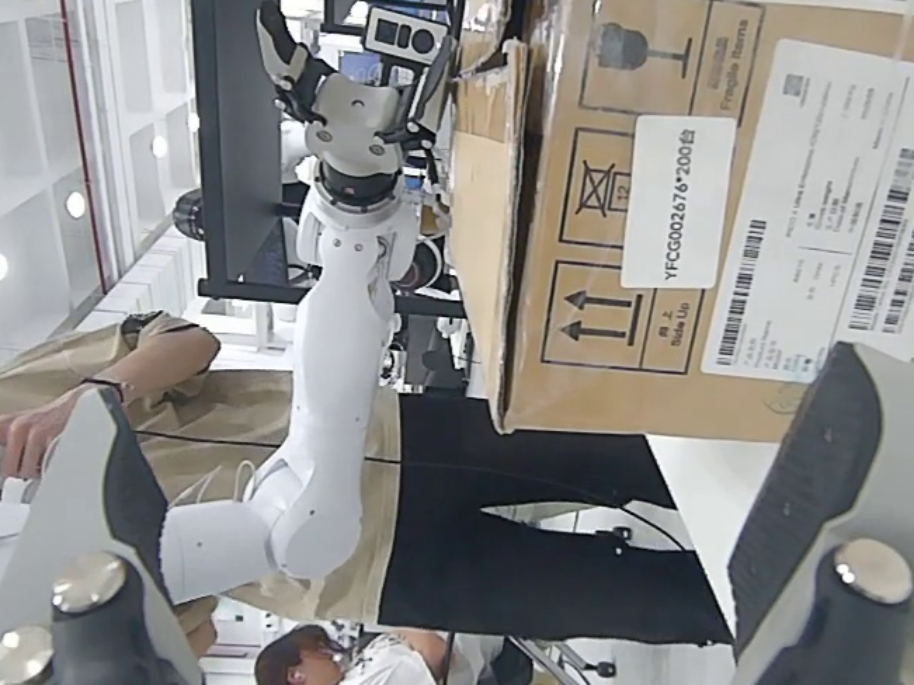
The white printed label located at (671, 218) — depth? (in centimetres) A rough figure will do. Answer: 20 cm
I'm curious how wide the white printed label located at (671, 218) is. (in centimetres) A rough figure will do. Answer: 3 cm
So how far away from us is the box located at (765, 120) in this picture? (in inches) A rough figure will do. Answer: 8 in
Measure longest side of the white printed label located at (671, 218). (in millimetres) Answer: 52 mm
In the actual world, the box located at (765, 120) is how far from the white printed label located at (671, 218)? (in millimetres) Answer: 39 mm
